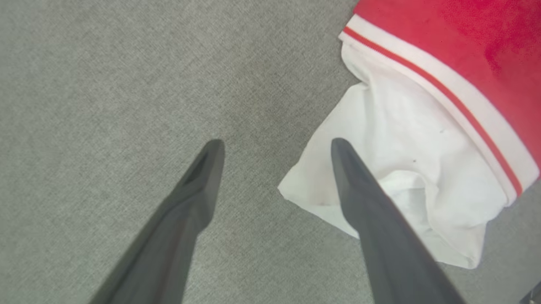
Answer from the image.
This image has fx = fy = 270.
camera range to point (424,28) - 14 centimetres
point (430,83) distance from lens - 15 centimetres
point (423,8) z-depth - 14 centimetres
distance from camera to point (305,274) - 19 centimetres
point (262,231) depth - 18 centimetres
